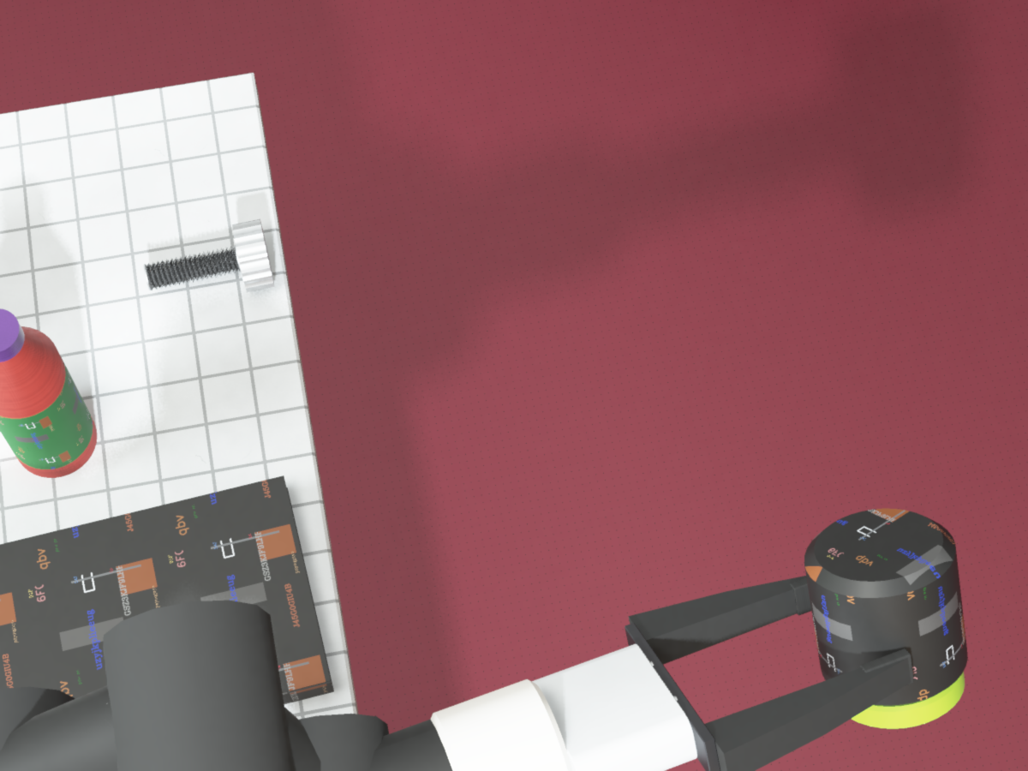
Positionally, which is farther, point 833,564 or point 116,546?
point 116,546

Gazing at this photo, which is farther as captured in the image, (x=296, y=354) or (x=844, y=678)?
(x=296, y=354)

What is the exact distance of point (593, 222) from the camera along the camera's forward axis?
2.232 metres

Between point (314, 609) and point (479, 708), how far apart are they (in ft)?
0.962

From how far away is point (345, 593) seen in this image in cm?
204.6

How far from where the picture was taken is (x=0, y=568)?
124.7 cm

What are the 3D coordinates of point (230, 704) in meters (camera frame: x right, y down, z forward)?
(-0.134, 0.151, 0.916)

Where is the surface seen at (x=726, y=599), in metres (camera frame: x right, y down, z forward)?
(0.117, 0.118, 1.069)

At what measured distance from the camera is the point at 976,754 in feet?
6.458

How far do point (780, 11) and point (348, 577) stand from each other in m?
0.880

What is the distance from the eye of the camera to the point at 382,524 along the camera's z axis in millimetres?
2078

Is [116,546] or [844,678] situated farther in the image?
[116,546]

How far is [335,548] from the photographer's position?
81.37 inches

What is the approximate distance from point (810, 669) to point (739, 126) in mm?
663

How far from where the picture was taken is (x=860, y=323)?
217.5 centimetres

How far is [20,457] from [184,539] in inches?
4.94

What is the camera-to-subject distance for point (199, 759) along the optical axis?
0.900 metres
